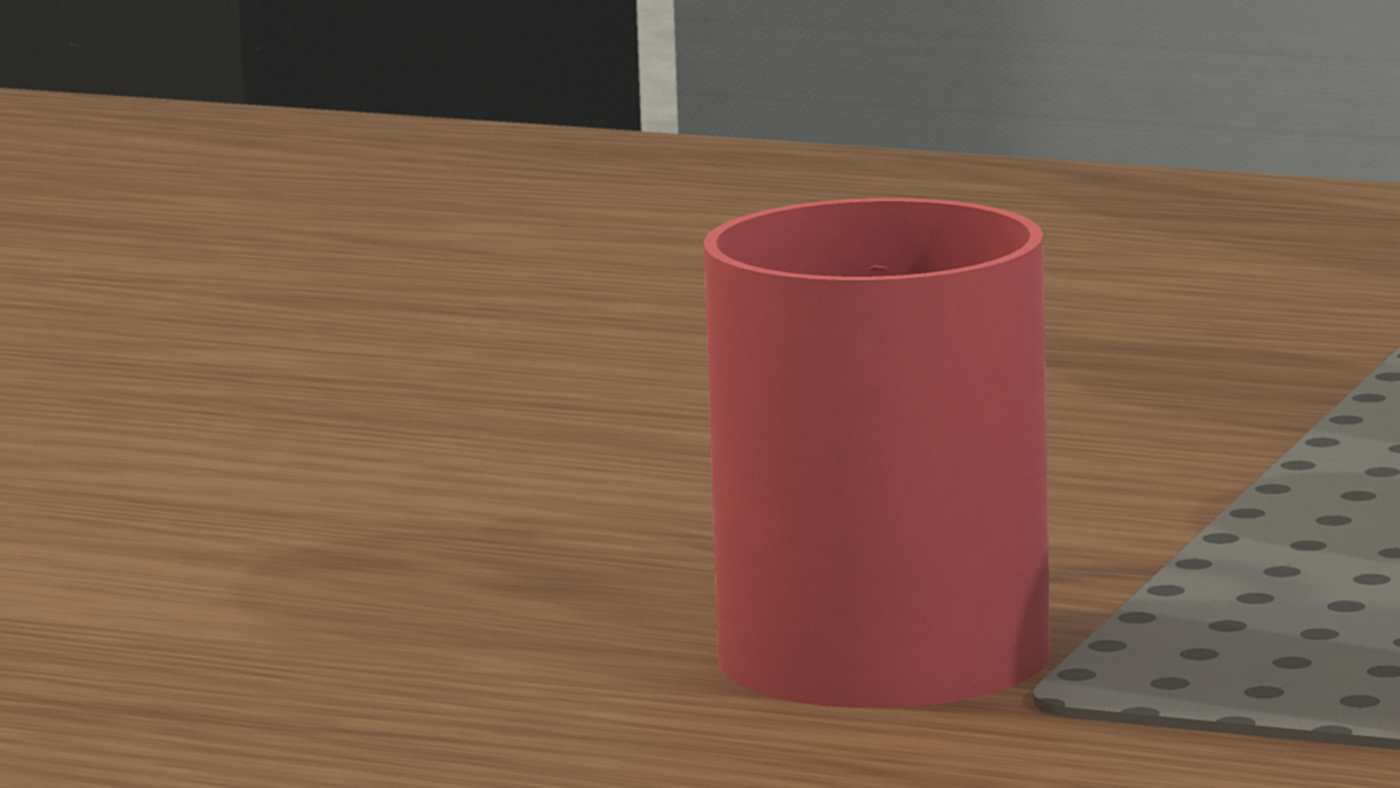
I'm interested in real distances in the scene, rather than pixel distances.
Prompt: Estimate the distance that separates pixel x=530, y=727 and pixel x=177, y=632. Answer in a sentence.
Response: The distance separating pixel x=530, y=727 and pixel x=177, y=632 is roughly 0.13 m.

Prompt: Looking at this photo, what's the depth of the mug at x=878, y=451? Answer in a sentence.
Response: The distance from the camera to the mug at x=878, y=451 is 1.38 m.

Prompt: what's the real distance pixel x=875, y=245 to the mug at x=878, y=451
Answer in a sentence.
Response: The real-world distance between pixel x=875, y=245 and the mug at x=878, y=451 is approximately 0.09 m.

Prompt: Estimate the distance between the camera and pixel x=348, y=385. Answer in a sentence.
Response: Pixel x=348, y=385 appears at a camera distance of 1.70 m.

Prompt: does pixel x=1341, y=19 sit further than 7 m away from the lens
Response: no

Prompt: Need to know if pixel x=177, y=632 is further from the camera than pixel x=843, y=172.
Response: no

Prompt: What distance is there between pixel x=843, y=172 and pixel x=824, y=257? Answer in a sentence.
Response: The Euclidean distance from pixel x=843, y=172 to pixel x=824, y=257 measures 0.50 m.

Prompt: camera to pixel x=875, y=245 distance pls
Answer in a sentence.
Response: The picture puts pixel x=875, y=245 at a depth of 1.45 m.

